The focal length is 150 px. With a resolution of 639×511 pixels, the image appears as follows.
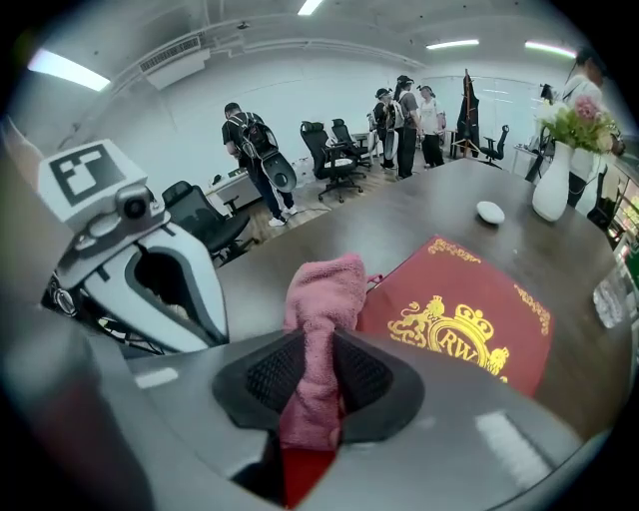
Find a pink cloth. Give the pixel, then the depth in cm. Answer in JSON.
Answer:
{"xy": [324, 290], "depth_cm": 12.1}

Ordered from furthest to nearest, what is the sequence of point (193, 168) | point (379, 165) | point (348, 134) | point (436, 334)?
point (379, 165)
point (348, 134)
point (193, 168)
point (436, 334)

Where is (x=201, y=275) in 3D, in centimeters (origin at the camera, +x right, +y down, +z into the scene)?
(-8.6, 1.4, 9.2)

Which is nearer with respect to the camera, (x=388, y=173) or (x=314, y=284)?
(x=314, y=284)

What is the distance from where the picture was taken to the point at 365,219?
301 mm

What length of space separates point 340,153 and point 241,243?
2015 millimetres

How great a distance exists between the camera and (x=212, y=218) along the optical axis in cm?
136.6

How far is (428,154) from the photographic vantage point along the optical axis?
2.27m

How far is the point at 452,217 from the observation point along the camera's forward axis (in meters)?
0.24

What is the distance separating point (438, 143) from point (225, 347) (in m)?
3.79

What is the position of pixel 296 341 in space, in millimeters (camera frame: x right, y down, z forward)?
(-16, 58, 92)

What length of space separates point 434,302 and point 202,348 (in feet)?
0.57

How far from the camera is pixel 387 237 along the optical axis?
9.77 inches

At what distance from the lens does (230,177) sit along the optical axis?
2.15m

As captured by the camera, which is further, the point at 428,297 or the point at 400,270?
the point at 400,270

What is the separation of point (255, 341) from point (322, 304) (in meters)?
0.06

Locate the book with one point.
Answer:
(458,320)

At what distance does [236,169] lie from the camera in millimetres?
2108

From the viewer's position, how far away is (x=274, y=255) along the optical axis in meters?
0.29
